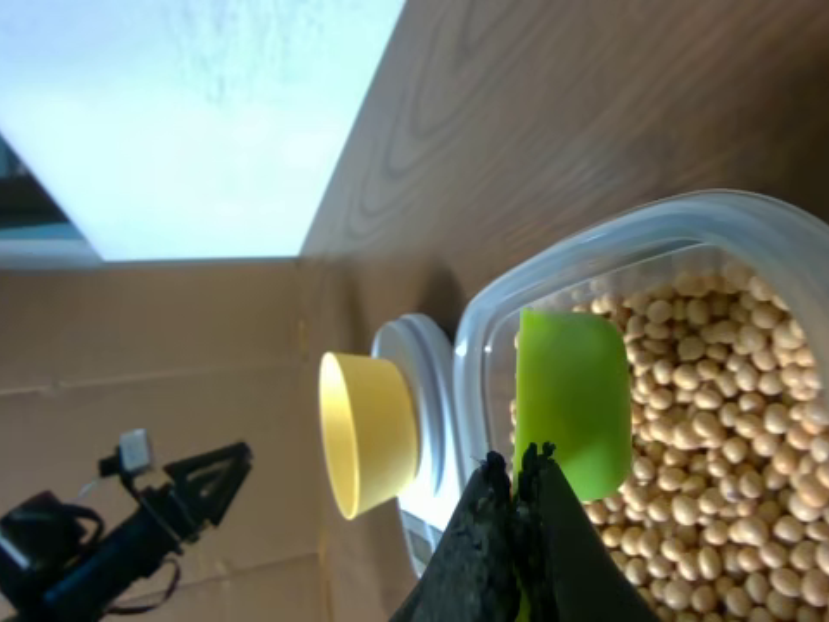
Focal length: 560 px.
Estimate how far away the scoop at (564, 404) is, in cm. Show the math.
Physical span: about 2.4 cm
Edges: (517, 403), (629, 407)
Span in the image = sqrt((629 - 517)^2 + (407 - 403)^2) = 112 px
Distance = focal length * physical span / span in the image = 560 * 2.4 / 112 = 12.0 cm
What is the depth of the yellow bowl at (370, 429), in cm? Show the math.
Physical span: about 10.2 cm
Edges: (361, 356), (377, 506)
Span in the image = sqrt((377 - 361)^2 + (506 - 356)^2) = 151 px
Distance = focal length * physical span / span in the image = 560 * 10.2 / 151 = 37.8 cm
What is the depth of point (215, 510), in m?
0.569
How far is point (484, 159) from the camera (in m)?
0.352
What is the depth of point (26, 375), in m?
0.963
